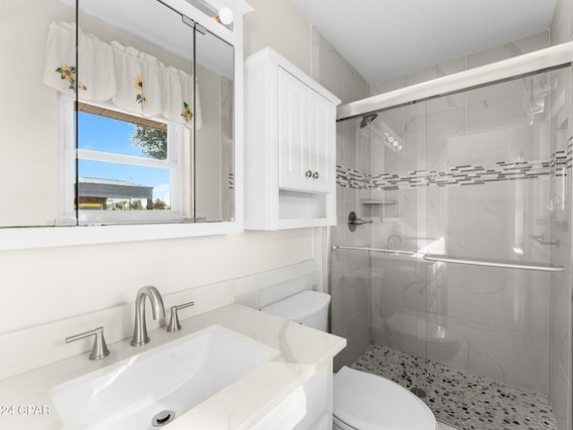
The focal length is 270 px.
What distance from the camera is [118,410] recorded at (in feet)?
2.42

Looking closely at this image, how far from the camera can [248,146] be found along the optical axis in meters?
1.25

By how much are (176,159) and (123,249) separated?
0.36m

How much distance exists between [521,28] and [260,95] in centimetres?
188

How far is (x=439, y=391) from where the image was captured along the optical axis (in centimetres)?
160

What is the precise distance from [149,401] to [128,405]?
0.05 metres

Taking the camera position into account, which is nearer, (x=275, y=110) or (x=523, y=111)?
(x=275, y=110)

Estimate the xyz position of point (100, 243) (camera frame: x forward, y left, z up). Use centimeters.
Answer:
(83, 55, -8)

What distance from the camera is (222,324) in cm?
102

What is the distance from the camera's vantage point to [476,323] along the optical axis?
1656 mm

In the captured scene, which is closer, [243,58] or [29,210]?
[29,210]

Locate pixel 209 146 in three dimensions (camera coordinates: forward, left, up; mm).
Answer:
(1105, 305, 277)

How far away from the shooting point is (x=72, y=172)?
0.78 m

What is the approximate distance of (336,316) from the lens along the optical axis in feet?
5.91

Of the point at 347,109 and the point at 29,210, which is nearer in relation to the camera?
the point at 29,210

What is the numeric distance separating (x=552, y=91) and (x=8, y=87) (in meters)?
2.11

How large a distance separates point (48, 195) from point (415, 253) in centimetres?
182

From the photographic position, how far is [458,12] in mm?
1581

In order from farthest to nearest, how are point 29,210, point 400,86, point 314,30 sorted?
point 400,86 > point 314,30 > point 29,210

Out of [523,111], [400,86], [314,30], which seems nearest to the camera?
[523,111]

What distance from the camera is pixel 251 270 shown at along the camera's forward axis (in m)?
1.34

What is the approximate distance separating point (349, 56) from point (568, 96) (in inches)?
53.7

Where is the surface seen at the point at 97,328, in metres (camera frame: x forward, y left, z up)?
(0.79, 0.53, -0.32)
